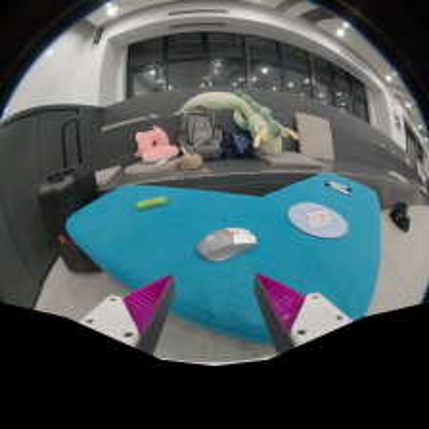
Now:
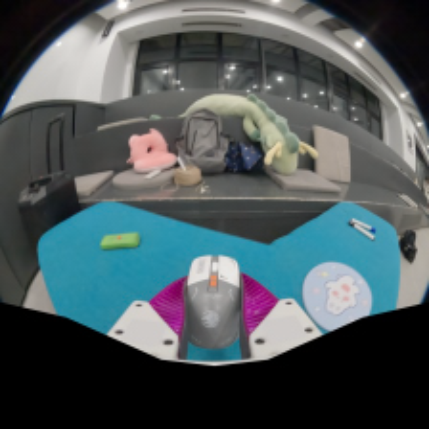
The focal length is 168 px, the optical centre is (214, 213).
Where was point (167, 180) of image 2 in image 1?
[175, 166]
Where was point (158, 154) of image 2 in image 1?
[162, 146]
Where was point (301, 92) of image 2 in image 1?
[285, 83]
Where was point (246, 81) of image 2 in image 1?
[231, 75]
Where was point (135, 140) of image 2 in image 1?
[141, 136]
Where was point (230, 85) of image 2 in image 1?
[217, 80]
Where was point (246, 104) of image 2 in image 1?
[234, 99]
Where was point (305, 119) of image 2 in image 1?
[288, 108]
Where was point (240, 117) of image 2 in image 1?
[230, 111]
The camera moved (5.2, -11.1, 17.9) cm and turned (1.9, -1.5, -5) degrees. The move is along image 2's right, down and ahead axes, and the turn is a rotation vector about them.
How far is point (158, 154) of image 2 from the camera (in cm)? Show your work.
Same point in image 1: (162, 146)
Lens distortion: too large to triangulate
Depth ≈ 104.1 cm
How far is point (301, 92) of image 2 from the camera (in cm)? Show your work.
Same point in image 1: (285, 83)
Lens distortion: too large to triangulate
Depth ≈ 209.6 cm
